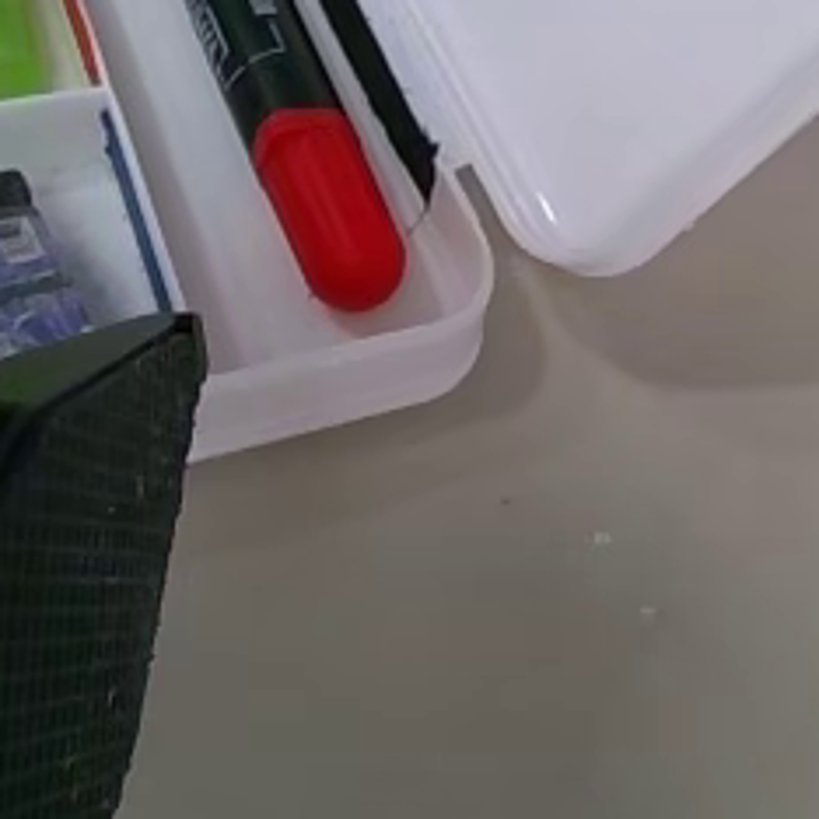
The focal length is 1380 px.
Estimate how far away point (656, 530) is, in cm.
21.7
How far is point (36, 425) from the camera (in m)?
0.07
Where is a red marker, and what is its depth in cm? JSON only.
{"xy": [309, 159], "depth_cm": 23.2}
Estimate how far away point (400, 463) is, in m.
0.22
